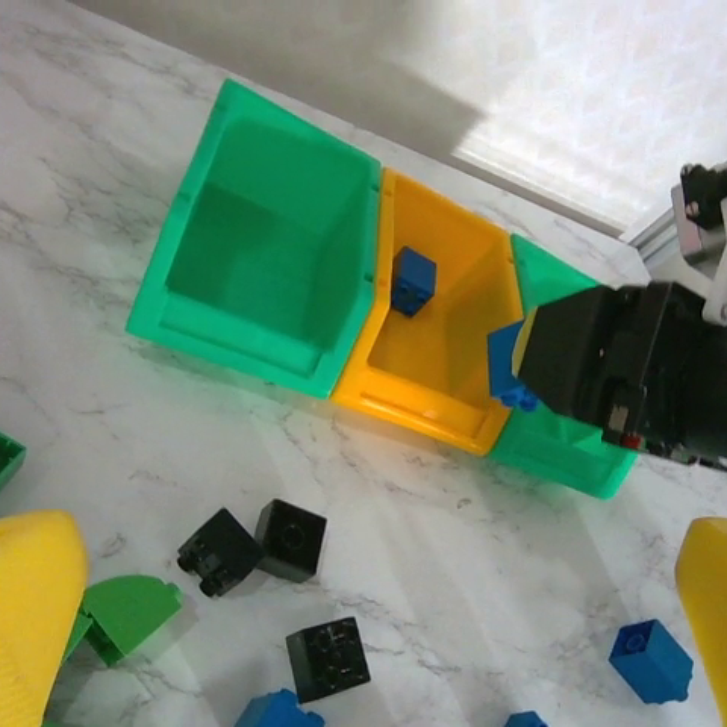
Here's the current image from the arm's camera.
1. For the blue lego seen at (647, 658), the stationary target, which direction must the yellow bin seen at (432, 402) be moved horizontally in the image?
right
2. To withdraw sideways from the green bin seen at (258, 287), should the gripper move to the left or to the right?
right
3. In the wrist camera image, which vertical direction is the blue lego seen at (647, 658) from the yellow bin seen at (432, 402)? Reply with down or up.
down
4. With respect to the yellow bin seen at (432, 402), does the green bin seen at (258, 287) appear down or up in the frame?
up
